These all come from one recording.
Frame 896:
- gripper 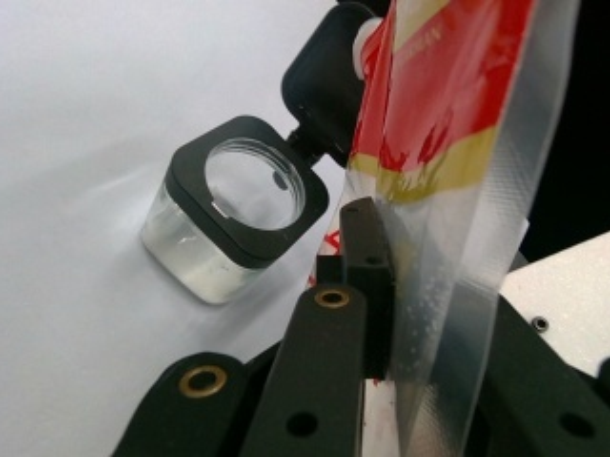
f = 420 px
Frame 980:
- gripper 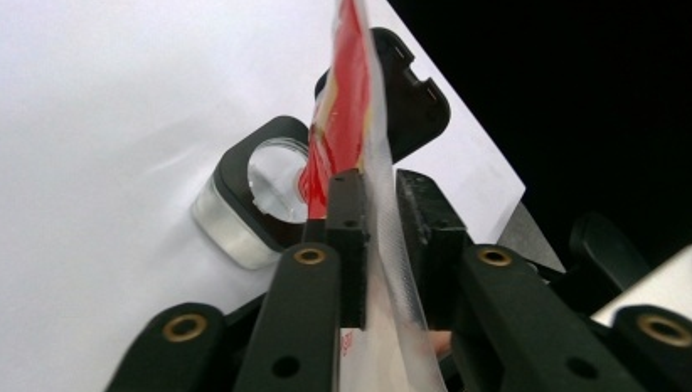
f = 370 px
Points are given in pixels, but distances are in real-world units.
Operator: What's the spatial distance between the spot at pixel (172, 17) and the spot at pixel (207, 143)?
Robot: Somewhere around 4.7 inches.
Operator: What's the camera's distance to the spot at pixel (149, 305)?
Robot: I'd estimate 9.2 inches.
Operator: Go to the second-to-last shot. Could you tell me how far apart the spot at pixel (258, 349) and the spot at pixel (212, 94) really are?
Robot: Best guess: 8.2 inches.
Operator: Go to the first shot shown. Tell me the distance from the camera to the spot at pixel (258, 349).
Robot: 10.6 inches from the camera.
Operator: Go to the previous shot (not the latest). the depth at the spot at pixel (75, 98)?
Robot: Looks like 11.2 inches.
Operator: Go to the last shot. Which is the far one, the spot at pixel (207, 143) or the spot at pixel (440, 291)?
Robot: My answer is the spot at pixel (207, 143).
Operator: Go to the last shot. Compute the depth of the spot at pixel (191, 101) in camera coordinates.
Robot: Looks like 11.6 inches.
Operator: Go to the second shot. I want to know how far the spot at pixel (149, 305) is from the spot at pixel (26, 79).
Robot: The distance is about 6.7 inches.
